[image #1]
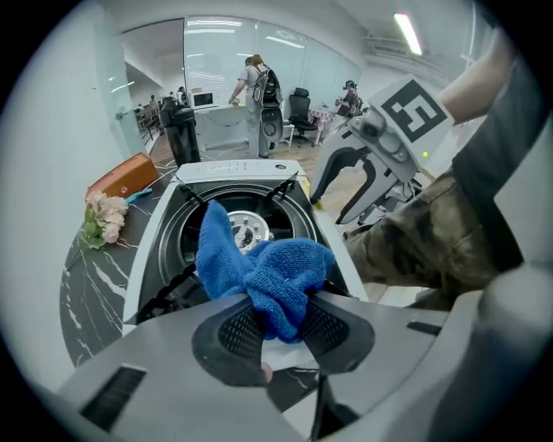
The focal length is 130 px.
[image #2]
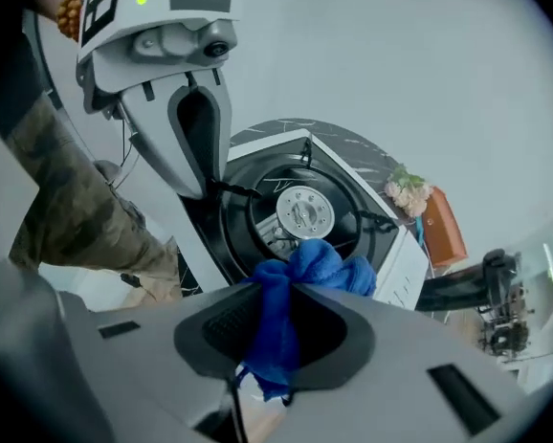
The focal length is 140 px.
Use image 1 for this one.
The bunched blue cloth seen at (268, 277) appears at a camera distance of 9 cm.
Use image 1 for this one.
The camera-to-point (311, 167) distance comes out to 208 cm.
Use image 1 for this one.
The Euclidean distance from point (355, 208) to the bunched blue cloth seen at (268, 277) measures 13 cm.
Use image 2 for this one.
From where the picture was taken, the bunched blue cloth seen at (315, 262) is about 11 cm away.
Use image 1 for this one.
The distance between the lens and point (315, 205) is 19 cm.
